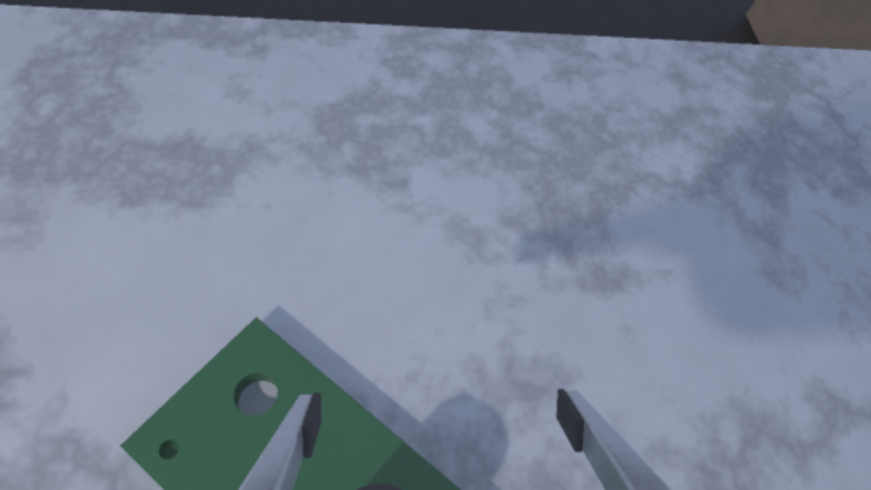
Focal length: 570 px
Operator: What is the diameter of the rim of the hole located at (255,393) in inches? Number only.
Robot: 0.8
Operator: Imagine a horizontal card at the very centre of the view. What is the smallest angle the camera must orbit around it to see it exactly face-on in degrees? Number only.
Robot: 30
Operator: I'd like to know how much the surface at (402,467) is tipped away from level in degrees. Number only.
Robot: 0
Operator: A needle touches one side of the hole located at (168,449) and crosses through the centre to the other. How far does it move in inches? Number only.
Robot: 0.3
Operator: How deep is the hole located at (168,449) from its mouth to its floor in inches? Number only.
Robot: 0.2
